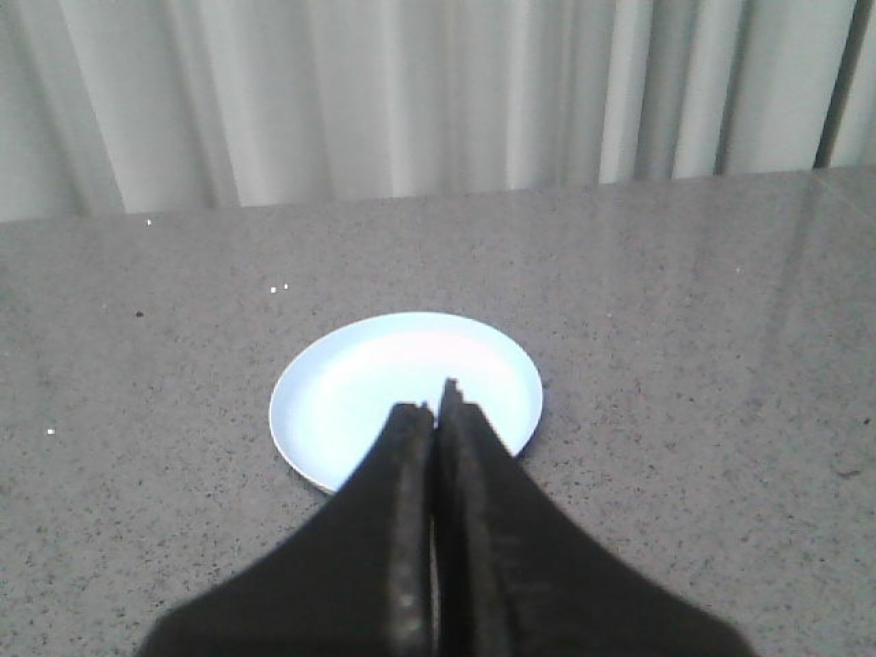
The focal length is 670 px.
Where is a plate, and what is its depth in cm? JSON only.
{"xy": [336, 393], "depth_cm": 48.7}
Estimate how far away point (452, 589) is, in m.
0.09
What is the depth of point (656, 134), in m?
0.75
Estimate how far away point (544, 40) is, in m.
0.67
